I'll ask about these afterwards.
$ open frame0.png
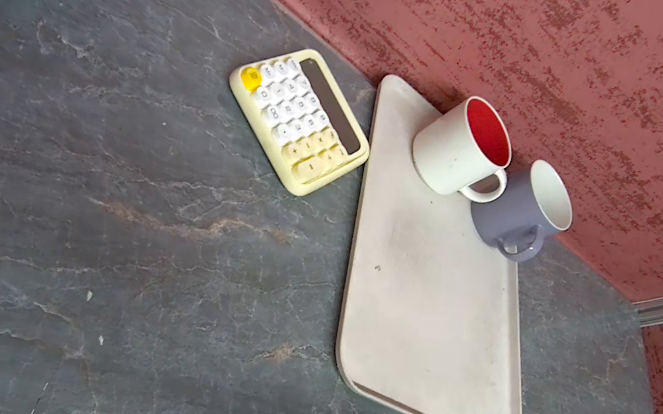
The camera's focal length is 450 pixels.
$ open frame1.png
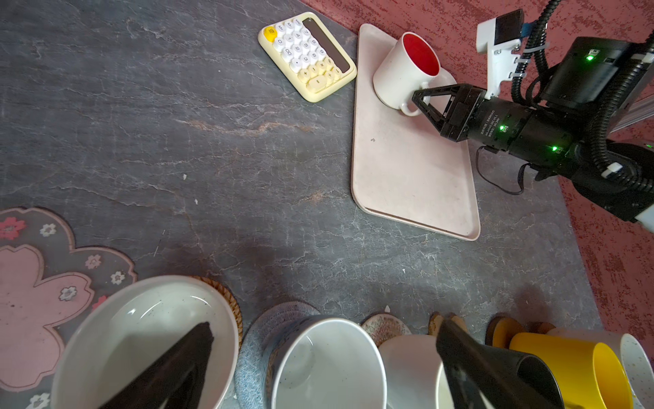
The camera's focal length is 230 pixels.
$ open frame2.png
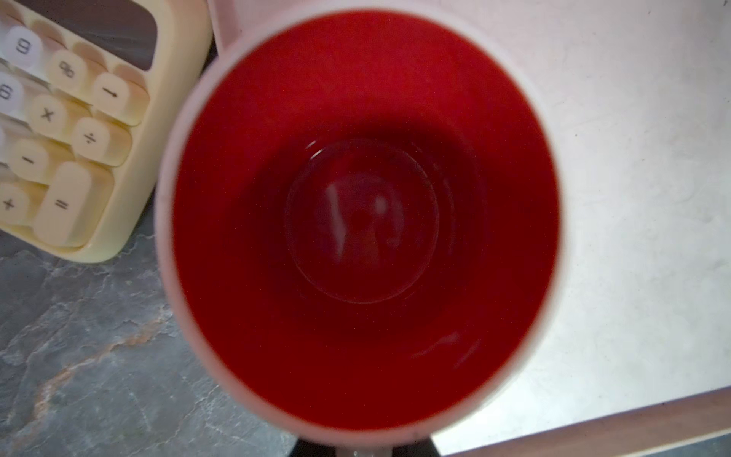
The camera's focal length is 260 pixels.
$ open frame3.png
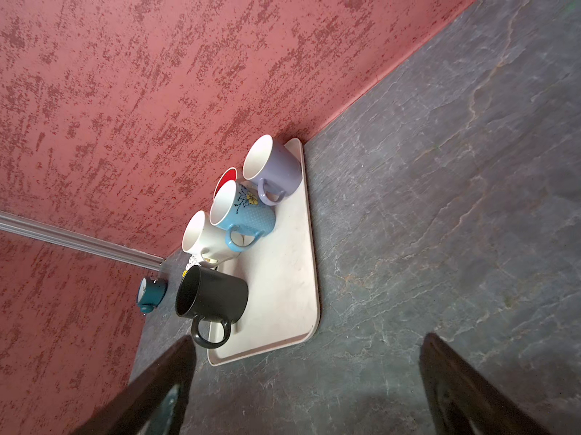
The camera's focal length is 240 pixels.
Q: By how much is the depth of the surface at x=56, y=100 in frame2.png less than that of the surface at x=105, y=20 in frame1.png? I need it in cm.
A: 16.1 centimeters
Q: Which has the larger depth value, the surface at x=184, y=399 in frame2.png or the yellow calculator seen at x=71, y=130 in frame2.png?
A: The surface at x=184, y=399 in frame2.png
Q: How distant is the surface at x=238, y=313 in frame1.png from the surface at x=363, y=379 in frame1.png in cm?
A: Roughly 13.1 centimeters
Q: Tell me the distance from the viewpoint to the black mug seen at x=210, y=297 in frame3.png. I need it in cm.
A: Roughly 41.6 centimeters
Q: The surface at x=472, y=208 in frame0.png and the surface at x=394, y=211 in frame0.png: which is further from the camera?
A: The surface at x=472, y=208 in frame0.png
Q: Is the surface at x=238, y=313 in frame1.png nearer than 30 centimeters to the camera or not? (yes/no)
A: Yes
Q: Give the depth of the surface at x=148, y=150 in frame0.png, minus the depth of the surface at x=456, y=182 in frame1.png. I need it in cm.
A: -9.5 centimeters
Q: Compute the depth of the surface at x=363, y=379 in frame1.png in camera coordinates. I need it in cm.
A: Roughly 17.9 centimeters
